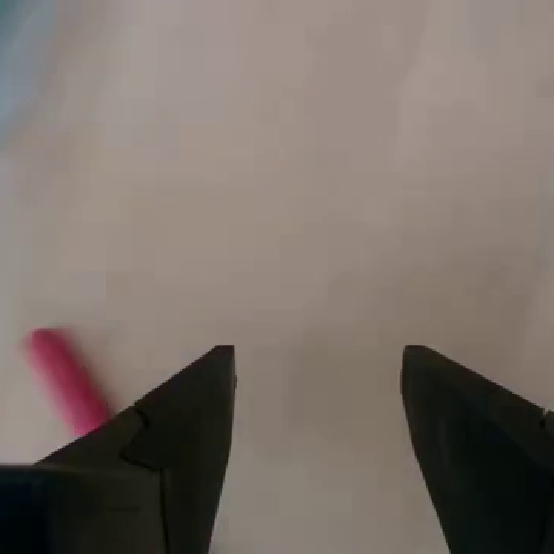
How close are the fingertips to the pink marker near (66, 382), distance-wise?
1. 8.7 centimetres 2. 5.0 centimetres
1.

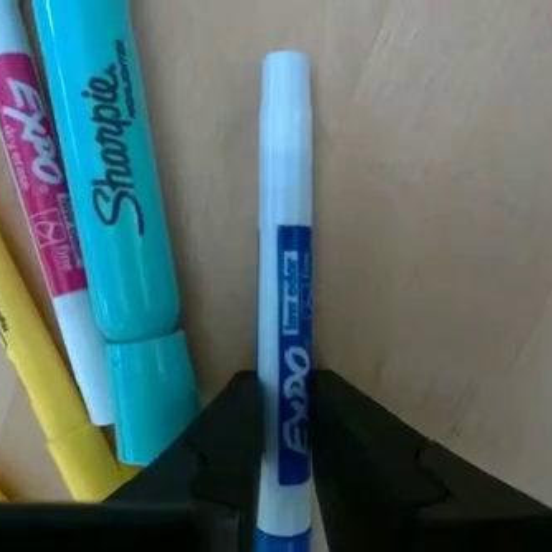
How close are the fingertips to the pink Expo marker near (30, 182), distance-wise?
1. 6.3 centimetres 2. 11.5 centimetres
1.

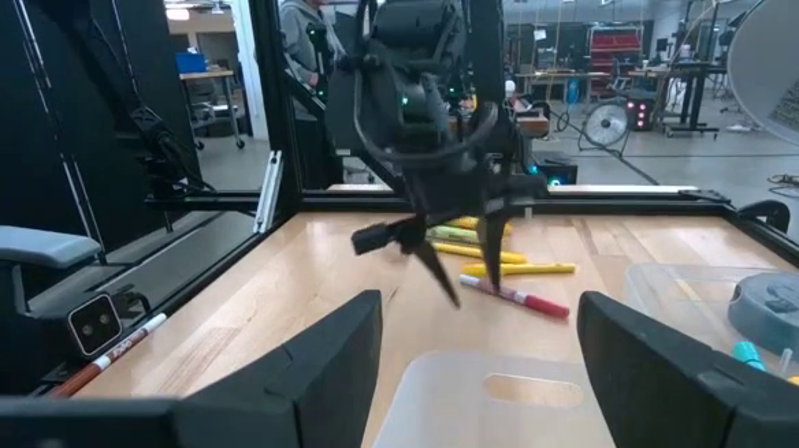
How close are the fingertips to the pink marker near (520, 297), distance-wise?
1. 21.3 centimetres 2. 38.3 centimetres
2.

